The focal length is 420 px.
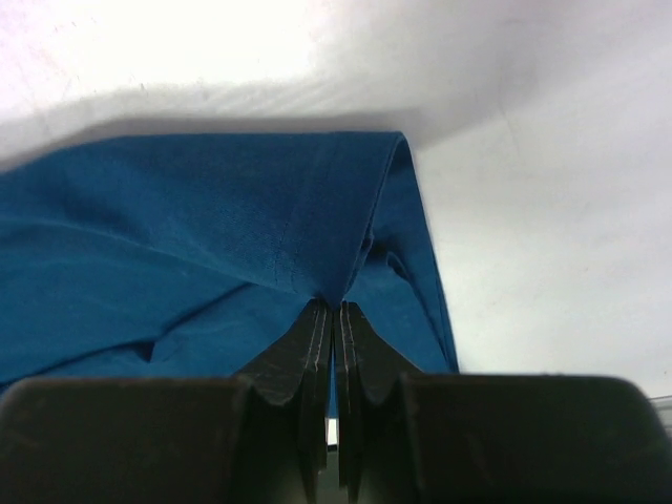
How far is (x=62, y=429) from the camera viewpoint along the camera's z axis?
30mm

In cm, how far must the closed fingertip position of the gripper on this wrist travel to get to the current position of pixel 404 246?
6.6

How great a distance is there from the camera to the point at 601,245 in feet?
0.661

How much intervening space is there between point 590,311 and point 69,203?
273 millimetres

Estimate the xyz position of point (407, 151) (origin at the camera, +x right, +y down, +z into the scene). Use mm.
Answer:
(30, -41, 170)

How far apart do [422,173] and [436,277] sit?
0.194 feet

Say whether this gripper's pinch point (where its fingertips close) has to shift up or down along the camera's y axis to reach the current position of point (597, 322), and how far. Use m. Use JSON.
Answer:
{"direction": "down", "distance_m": 0.023}

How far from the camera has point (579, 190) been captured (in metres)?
0.183

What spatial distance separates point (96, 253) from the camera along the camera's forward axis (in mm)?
210

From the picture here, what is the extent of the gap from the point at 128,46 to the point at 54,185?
7.0 cm

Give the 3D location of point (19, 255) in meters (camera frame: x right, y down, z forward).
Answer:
(-0.162, 0.003, 0.210)

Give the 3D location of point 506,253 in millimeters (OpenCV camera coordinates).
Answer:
(88, 2, 209)

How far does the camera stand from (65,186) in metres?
0.178

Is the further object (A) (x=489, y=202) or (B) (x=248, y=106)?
(A) (x=489, y=202)

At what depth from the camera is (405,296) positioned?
220 millimetres

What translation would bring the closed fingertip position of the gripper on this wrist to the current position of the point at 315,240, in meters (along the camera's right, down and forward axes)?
(-0.004, -0.022, 0.001)

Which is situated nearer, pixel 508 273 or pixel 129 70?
pixel 129 70

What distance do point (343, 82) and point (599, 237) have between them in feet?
0.471

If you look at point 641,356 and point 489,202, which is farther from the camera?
point 641,356

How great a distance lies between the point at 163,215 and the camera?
0.565ft

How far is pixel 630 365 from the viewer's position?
26.1cm

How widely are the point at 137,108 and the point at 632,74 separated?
0.193 m

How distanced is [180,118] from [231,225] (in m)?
0.053

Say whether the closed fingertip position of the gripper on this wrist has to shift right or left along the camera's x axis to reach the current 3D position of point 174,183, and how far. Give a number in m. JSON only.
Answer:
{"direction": "left", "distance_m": 0.062}

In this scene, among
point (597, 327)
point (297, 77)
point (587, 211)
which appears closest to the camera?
point (297, 77)

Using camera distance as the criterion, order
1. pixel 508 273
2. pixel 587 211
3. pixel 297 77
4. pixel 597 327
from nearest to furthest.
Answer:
pixel 297 77 → pixel 587 211 → pixel 508 273 → pixel 597 327

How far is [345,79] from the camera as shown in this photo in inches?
6.25
